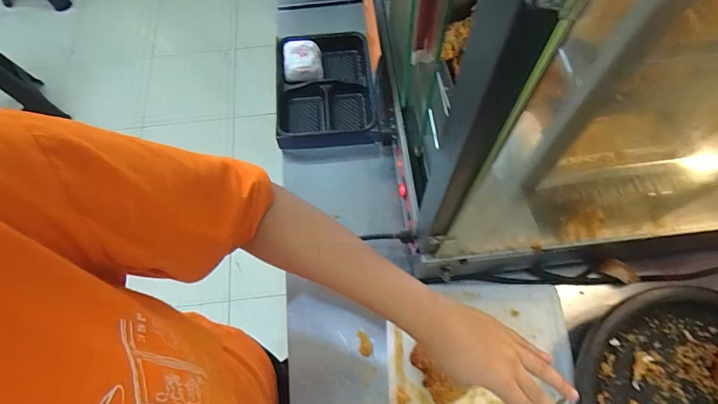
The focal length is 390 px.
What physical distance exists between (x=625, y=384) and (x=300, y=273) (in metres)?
0.422

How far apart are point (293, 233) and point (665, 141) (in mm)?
433

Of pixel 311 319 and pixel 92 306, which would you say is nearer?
pixel 92 306

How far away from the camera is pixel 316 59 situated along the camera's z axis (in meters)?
0.687

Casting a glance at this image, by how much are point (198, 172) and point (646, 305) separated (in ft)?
1.794

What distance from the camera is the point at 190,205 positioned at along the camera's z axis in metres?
0.278

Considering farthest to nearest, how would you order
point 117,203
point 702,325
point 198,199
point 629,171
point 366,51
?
1. point 366,51
2. point 702,325
3. point 629,171
4. point 198,199
5. point 117,203

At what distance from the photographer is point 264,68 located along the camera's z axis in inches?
75.94

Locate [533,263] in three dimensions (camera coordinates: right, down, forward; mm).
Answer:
(245, 86, 549)

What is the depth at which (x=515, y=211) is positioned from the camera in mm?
390

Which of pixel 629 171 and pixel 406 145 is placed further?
pixel 406 145

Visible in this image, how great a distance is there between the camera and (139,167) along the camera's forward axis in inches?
9.86

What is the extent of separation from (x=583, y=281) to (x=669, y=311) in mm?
104

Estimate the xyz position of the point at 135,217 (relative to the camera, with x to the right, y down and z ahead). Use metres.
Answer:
(-0.137, 0.010, 0.241)

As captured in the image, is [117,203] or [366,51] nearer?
[117,203]

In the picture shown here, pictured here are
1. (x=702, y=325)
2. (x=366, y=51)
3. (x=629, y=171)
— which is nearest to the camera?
(x=629, y=171)

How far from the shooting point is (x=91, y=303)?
19.8 cm

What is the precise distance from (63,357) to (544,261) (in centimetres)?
55.2

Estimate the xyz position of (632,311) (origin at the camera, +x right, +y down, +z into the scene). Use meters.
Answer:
(0.345, 0.138, 0.495)

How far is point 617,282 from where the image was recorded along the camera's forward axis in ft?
1.860

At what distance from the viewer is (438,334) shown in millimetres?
357

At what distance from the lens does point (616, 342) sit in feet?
1.610
